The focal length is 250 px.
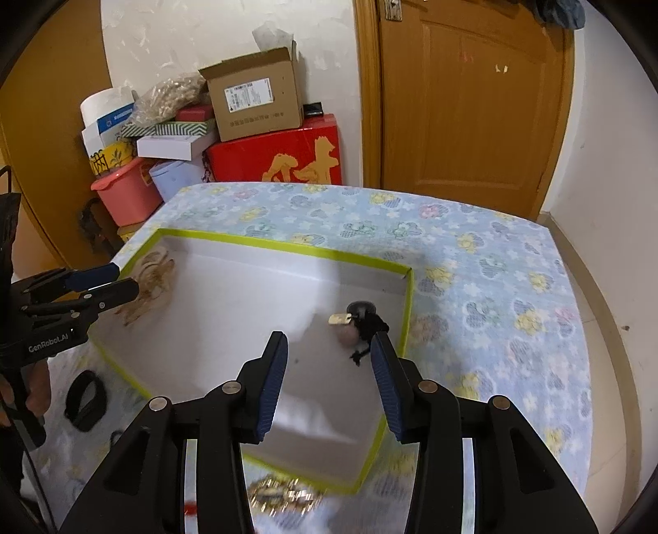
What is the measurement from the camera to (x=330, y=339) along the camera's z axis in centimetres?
17.8

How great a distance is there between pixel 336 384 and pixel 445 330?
90mm

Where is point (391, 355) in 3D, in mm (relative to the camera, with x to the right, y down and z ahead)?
(25, 31, 93)

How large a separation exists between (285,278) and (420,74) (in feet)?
2.578

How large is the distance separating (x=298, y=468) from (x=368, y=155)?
905 millimetres

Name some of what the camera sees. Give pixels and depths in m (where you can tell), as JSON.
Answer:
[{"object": "black band", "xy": [84, 401]}, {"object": "tag", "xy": [339, 319], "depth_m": 0.180}]

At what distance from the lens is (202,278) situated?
0.230 m

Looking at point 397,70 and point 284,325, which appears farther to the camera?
point 397,70

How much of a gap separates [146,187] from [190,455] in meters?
0.838

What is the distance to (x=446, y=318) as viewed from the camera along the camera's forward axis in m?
0.180

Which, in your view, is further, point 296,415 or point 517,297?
point 517,297

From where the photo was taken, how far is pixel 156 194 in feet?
2.295

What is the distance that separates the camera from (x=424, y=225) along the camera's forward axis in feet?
0.832

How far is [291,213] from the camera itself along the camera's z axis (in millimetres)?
289

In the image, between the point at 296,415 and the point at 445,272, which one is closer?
the point at 296,415

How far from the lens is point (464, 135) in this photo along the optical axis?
0.701 meters

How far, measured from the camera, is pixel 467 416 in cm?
6.4

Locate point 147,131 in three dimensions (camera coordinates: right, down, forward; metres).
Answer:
(-0.526, -0.423, 0.511)
